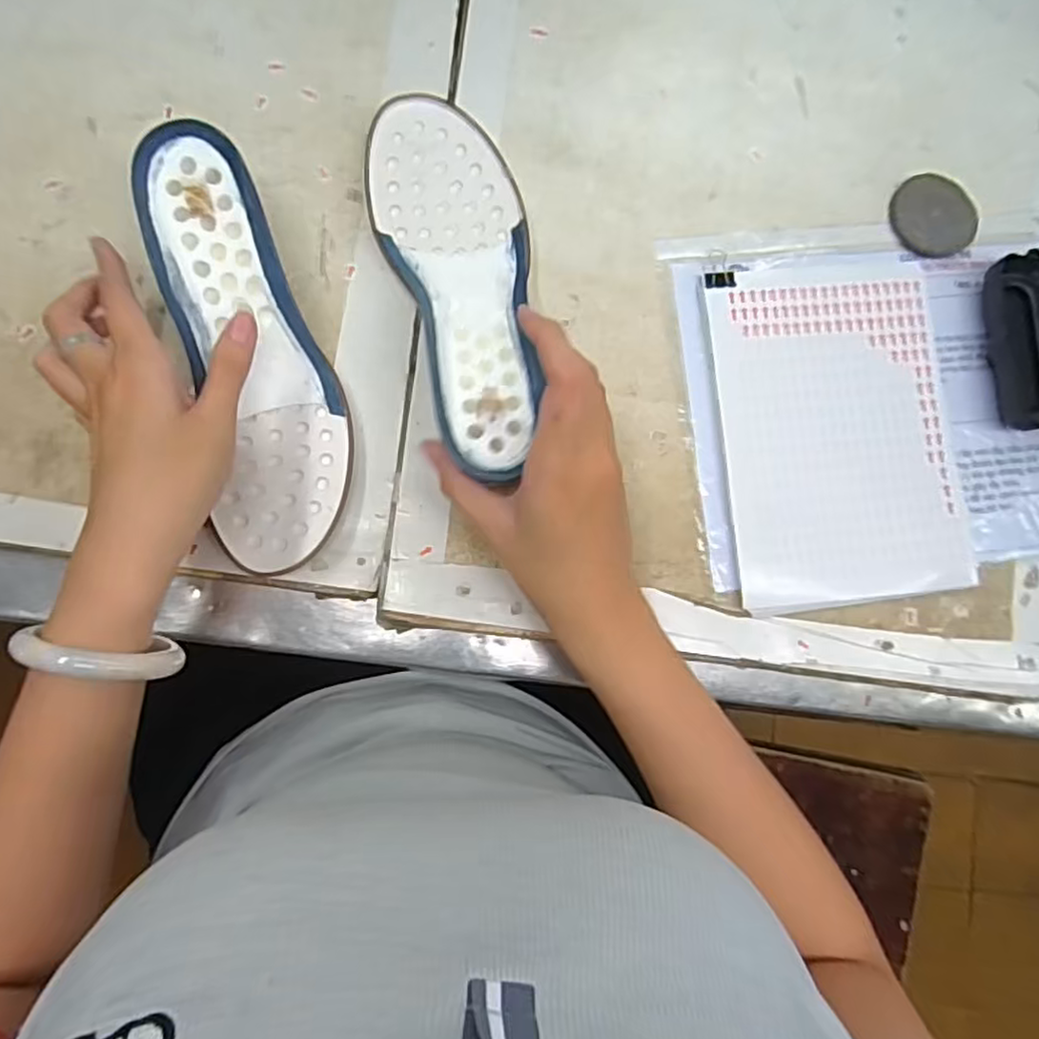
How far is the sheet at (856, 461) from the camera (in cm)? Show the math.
Opposite edges: (819, 265), (861, 603)
Actual size ≈ 21.5 cm
Apparent size = √((861 − 819)² + (603 − 265)²) = 341 px
Focal length ≈ 670 px
Distance from the camera = focal length × actual size ÷ apparent size = 670 × 21.5 ÷ 341 = 42.2 cm
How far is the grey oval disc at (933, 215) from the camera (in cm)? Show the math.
Opposite edges: (887, 215), (979, 215)
Actual size ≈ 6.1 cm
Apparent size = 979 − 887 = 92 px
Distance from the camera = focal length × actual size ÷ apparent size = 670 × 6.1 ÷ 92 = 44.4 cm
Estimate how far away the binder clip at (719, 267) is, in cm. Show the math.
Opposite edges: (722, 249), (722, 289)
Actual size ≈ 2.6 cm
Apparent size = 289 − 249 = 40 px
Distance from the camera = focal length × actual size ÷ apparent size = 670 × 2.6 ÷ 40 = 43.5 cm
